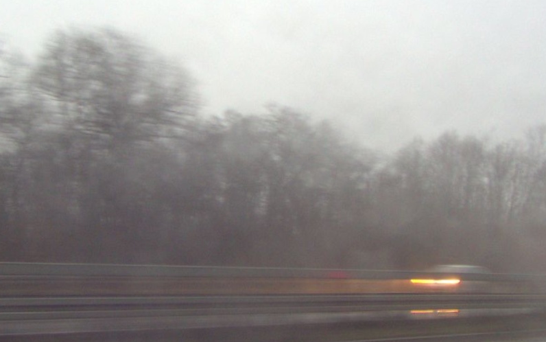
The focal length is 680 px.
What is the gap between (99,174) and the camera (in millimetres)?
40865

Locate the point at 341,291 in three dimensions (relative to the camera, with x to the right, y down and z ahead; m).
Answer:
(1.34, 2.33, 13.98)

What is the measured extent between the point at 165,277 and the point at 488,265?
386 inches

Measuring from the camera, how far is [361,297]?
47.3 feet

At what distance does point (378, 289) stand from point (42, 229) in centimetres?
3153

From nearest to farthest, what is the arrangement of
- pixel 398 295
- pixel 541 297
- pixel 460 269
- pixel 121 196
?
pixel 398 295 → pixel 460 269 → pixel 541 297 → pixel 121 196

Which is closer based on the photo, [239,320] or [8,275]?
[8,275]

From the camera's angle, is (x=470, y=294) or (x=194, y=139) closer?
(x=470, y=294)

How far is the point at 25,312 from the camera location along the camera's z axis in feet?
30.6

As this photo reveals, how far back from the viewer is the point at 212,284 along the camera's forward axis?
11.9 m

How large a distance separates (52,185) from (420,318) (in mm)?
31829

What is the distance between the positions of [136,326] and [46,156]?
34.2 meters

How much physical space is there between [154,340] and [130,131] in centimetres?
3169

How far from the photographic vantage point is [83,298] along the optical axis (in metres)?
10.00

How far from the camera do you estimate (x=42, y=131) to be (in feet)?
114

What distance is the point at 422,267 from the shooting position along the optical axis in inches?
638

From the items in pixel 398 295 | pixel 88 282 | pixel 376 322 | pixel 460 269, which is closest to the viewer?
pixel 88 282

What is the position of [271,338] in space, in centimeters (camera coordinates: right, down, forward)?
(-3, 276, 1171)

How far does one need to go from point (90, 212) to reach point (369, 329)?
151 ft

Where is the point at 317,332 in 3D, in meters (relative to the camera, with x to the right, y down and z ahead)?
(0.80, 2.86, 12.69)

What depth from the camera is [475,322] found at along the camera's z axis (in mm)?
16240

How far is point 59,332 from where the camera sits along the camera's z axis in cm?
990

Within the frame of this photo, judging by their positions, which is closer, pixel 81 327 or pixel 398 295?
pixel 81 327
